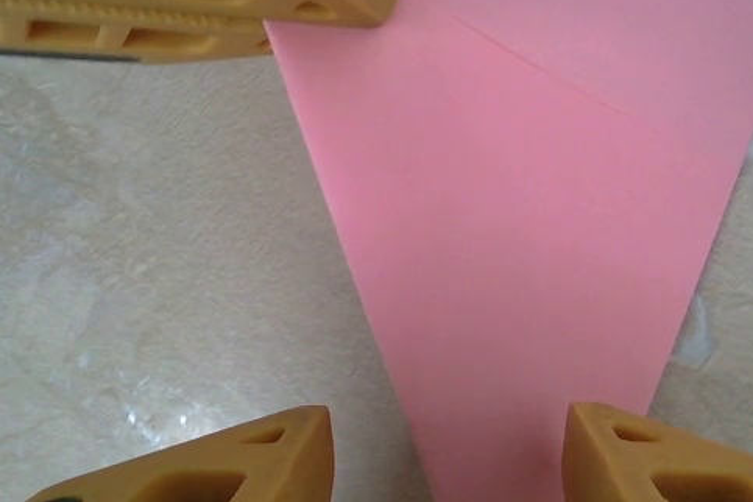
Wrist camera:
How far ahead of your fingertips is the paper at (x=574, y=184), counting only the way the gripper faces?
0.032 meters
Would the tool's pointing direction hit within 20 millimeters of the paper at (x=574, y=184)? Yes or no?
no
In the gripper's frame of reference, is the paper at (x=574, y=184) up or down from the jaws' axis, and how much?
up 0.027 meters
